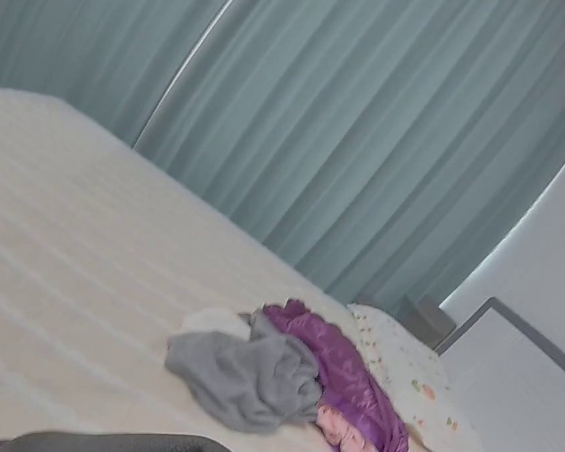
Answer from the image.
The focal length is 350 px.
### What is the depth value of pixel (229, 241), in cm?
110.1cm

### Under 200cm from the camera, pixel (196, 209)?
Yes

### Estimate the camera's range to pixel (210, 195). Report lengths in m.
1.640m

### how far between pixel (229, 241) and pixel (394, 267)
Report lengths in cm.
97.0cm

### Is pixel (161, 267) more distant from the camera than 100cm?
No

